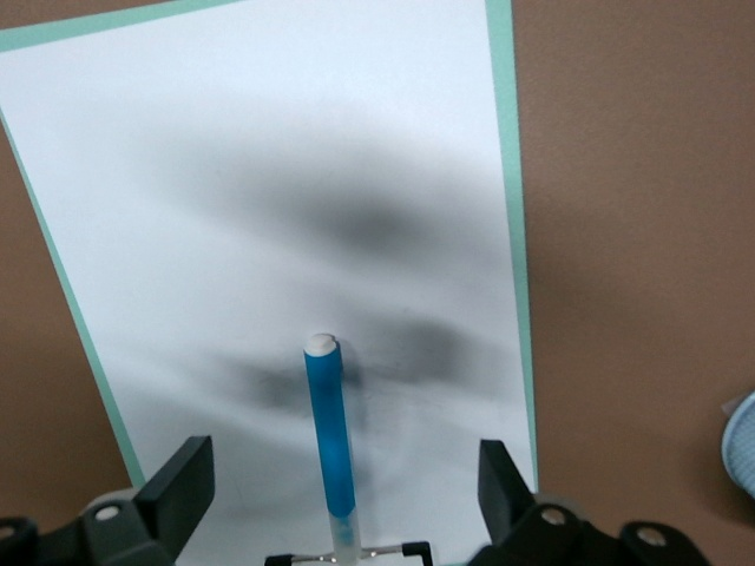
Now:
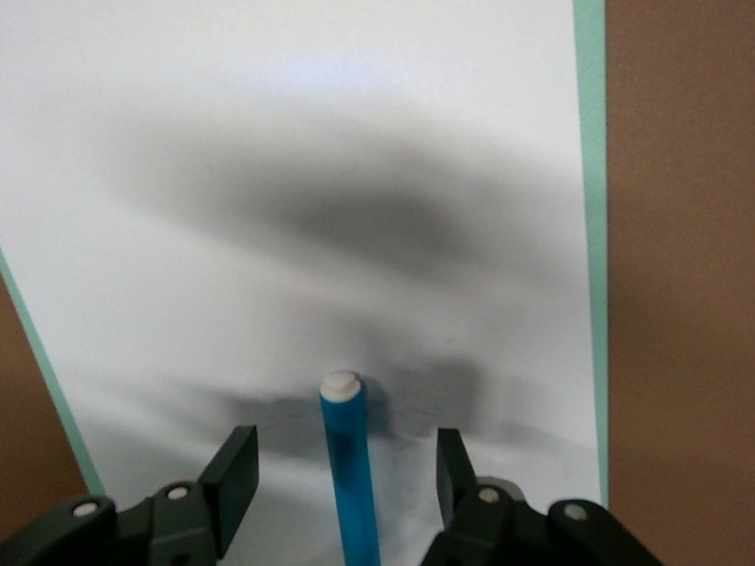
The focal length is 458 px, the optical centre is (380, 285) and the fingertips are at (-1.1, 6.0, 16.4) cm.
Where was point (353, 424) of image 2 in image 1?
[330, 378]
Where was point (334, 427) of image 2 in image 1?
[315, 380]
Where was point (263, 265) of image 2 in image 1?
[261, 249]
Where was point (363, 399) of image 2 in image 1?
[339, 356]
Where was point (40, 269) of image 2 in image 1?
[82, 252]
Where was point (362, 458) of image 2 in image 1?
[338, 407]
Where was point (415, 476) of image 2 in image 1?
[382, 422]
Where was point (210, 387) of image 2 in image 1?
[216, 348]
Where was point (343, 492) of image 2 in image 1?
[323, 436]
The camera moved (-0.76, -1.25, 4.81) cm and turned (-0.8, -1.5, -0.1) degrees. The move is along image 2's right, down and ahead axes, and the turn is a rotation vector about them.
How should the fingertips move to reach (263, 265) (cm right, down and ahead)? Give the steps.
In image 1: (261, 249)
Lens distortion: small
Without the rotation = (261, 249) rotated by (0.8, 1.5, 0.1) degrees = (274, 243)
Parallax in y = 243 − 265 = -22 px
Pixels from centre = 243 − 285 = -42 px
Depth = (focal length × move down − pixels from centre × move ahead) ÷ parallax = (458 × (-1.25) − (-42) × 4.81) ÷ (-22) = (-572.5 − (-202.02)) ÷ (-22) = -370.48 ÷ (-22) = 16.8 cm
Right of the camera = (x − centre x) × depth ÷ focal length = (263 − 380) × 16.8 ÷ 458 = -4.3 cm
Down from the camera = (y − centre y) × depth ÷ focal length = (265 − 285) × 16.8 ÷ 458 = -0.7 cm
From the fingertips = (right, down, depth) − fingertips = (-4.3, -0.7, 16.8) − (-1.1, 6.0, 16.4) = (-3.2, -6.7, 0.4) cm
Would the fingertips close on that exact spot? no
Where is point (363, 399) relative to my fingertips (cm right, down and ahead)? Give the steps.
In image 1: (339, 356)
Lens distortion: small
Without the rotation = (339, 356) rotated by (0.8, 1.5, 0.1) degrees = (351, 349)
Parallax in y = 349 − 399 = -50 px
Pixels from centre = 349 − 285 = 64 px
Depth = (focal length × move down − pixels from centre × move ahead) ÷ parallax = (458 × (-1.25) − 64 × 4.81) ÷ (-50) = (-572.5 − 307.84) ÷ (-50) = -880.34 ÷ (-50) = 17.6 cm
Right of the camera = (x − centre x) × depth ÷ focal length = (363 − 380) × 17.6 ÷ 458 = -0.7 cm
Down from the camera = (y − centre y) × depth ÷ focal length = (399 − 285) × 17.6 ÷ 458 = 4.4 cm
From the fingertips = (right, down, depth) − fingertips = (-0.7, 4.4, 17.6) − (-1.1, 6.0, 16.4) = (0.4, -1.6, 1.2) cm
Would the fingertips close on that exact spot? maybe
